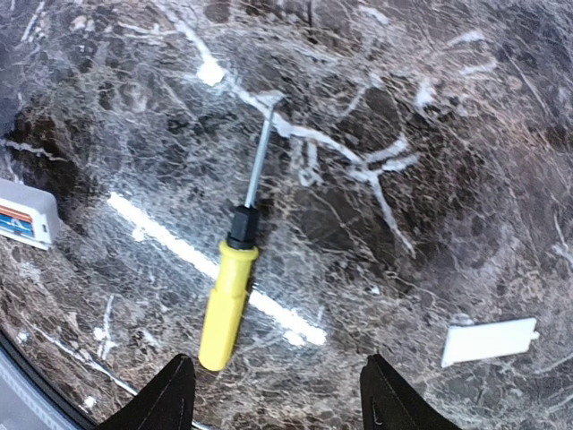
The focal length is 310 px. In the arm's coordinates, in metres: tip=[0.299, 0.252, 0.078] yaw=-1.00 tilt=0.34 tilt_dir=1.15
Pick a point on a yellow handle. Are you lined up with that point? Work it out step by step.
Yellow handle: pixel (227, 297)
Where the gripper would land: (303, 295)
Offset right in the image ≈ -0.035 m
Offset up in the image ≈ 0.003 m
Image right, in the arm's axes = (cos(yaw), sin(yaw)) = (cos(-1.00), sin(-1.00)) = (0.540, -0.841)
Image up, in the arm's axes = (-sin(yaw), cos(yaw)) = (0.841, 0.540)
Move = offset right * image right + offset up * image up = -0.035 * (0.540, -0.841) + 0.003 * (0.841, 0.540) = (-0.016, 0.031) m
New position = tip + move = (0.299, 0.252) + (-0.016, 0.031) = (0.283, 0.283) m
Length of the move = sqrt((-0.016)^2 + 0.031^2) = 0.035 m
Lined up (within 0.02 m)? 0.035 >= 0.02, so no
